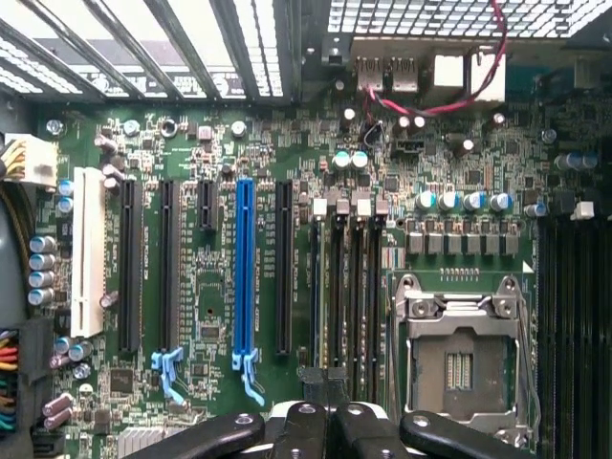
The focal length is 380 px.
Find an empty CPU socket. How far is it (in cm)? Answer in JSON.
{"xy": [458, 359], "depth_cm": 20.5}
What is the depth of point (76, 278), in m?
0.191
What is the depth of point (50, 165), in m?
0.199
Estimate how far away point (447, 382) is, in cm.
20.4
